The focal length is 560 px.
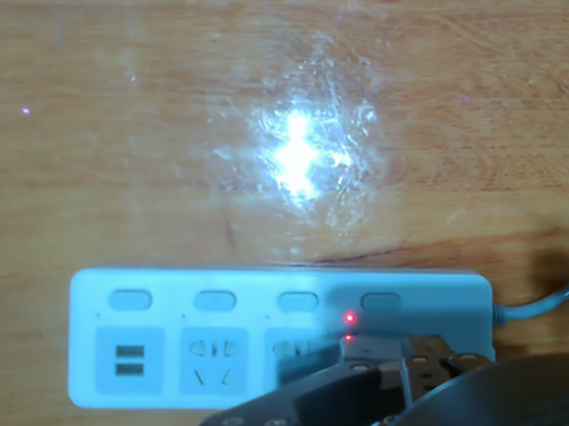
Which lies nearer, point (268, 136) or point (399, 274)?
point (399, 274)

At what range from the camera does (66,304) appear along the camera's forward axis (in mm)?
325

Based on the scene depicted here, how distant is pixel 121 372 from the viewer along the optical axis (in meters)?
0.291

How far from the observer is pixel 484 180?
315 millimetres

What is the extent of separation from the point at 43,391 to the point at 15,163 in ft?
0.419

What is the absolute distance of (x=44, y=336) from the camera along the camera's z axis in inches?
12.80

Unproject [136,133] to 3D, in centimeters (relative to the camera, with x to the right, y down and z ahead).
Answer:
(-8.2, -4.5, 32.4)

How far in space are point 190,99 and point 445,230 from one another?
16.2 cm

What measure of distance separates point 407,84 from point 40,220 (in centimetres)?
21.9

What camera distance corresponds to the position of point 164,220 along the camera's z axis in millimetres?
323

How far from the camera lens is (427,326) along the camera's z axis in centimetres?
28.4

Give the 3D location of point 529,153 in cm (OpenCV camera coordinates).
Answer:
(14.0, -3.4, 31.4)

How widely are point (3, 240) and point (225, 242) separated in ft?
0.401

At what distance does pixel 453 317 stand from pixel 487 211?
69 mm

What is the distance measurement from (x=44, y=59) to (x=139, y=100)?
0.056 m

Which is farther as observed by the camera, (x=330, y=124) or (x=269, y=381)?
(x=330, y=124)

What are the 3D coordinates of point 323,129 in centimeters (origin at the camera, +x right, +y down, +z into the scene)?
(2.2, -4.7, 31.9)

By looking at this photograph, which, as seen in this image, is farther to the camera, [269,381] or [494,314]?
[494,314]

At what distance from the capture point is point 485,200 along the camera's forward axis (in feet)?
1.035

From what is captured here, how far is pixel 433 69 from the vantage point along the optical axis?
1.040ft

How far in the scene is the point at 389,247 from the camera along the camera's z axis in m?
0.317
